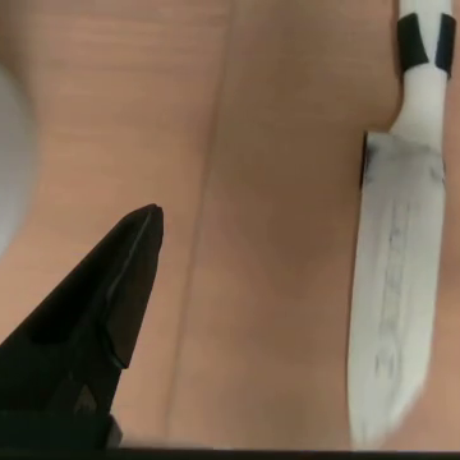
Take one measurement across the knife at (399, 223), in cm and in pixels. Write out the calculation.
Physical size: about 4.5 cm
Opposite edges: (359, 220), (442, 228)
Apparent size = sqrt((442 - 359)^2 + (228 - 220)^2) = 83 px
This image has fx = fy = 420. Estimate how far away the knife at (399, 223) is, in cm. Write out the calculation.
Distance = focal length * physical size / apparent size = 420 * 4.5 / 83 = 22.8 cm
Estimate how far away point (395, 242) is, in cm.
22.1
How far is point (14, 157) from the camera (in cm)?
23.5
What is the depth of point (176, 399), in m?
0.223
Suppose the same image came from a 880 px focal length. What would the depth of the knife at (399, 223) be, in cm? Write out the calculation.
Distance = focal length * physical size / apparent size = 880 * 4.5 / 83 = 47.7 cm
